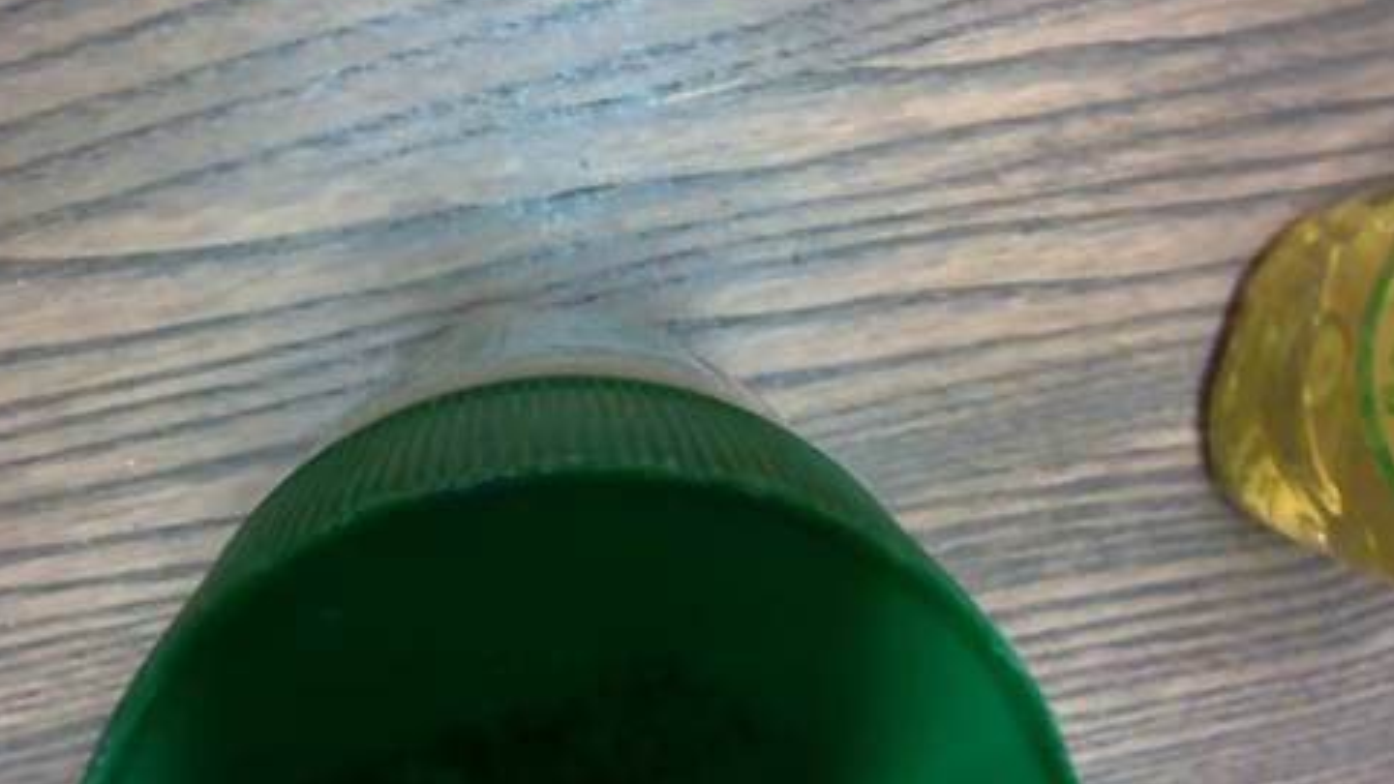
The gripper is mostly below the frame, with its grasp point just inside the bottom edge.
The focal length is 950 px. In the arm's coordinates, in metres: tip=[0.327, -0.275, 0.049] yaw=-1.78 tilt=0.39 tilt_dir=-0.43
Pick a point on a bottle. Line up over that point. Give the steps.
Bottle: pixel (1360, 367)
Going straight down, the gripper lands at: (540, 616)
Error right in the image ≈ 0.113 m
Error up in the image ≈ 0.041 m
Image right, in the arm's axes = (cos(yaw), sin(yaw)) = (cos(-1.78), sin(-1.78)) = (-0.208, -0.978)
Image up, in the arm's axes = (-sin(yaw), cos(yaw)) = (0.978, -0.208)
Move = error right · image right + error up · image up = 0.113 · (-0.208, -0.978) + 0.041 · (0.978, -0.208) = (0.017, -0.119) m
New position = tip + move = (0.327, -0.275) + (0.017, -0.119) = (0.344, -0.394) m
Distance to move = √(0.017² + (-0.119)²) = 0.120 m
Lined up before moving (within 0.02 m)? 0.120 ≥ 0.02, so no
